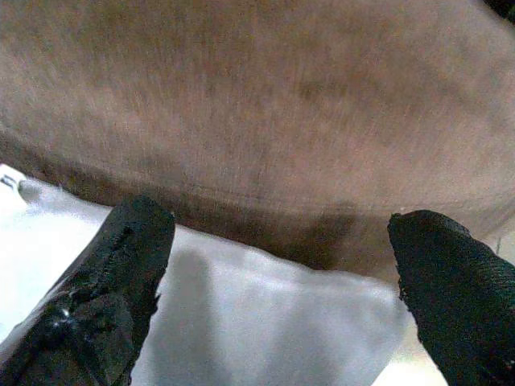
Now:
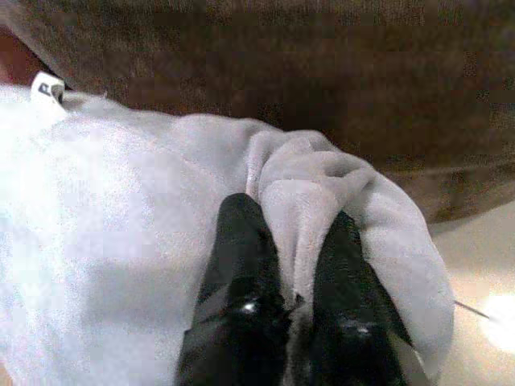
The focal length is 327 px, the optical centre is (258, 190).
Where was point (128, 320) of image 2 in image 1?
out of view
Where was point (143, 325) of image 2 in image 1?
out of view
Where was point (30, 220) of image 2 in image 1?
out of view
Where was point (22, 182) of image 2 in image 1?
out of view
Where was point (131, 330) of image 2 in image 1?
out of view
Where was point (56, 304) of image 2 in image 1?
out of view
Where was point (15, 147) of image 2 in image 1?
out of view
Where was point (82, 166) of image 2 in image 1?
out of view
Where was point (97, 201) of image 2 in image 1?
out of view
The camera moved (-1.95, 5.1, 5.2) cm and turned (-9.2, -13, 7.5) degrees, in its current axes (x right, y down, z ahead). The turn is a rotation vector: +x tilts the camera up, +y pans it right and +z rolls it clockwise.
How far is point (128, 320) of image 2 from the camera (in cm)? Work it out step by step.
Match in image 1: out of view, so can't triangulate
Depth by eye ≈ 8.0 cm
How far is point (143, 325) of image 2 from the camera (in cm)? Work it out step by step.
Match in image 1: out of view, so can't triangulate
Depth by eye ≈ 7.9 cm
